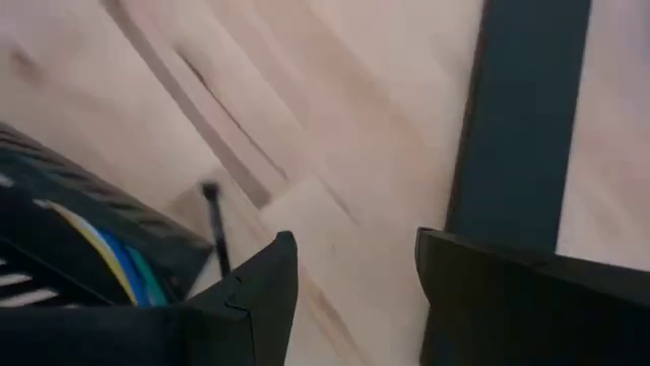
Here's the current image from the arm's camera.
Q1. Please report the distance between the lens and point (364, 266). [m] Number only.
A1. 0.16

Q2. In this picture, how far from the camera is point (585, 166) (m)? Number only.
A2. 0.17

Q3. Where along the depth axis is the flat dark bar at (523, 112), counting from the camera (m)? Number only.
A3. 0.16

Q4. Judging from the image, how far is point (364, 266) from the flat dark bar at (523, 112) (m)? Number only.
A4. 0.11

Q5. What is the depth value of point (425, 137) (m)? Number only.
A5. 0.17

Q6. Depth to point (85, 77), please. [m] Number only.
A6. 0.17

